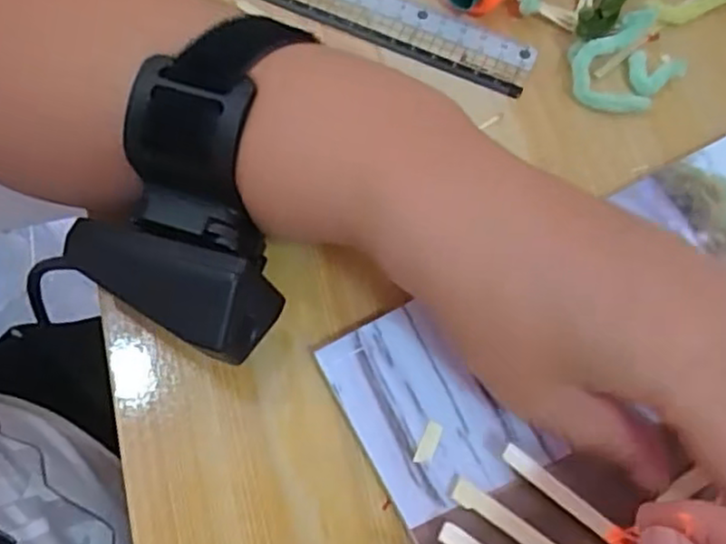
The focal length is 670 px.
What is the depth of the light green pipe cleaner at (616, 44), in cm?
29.3
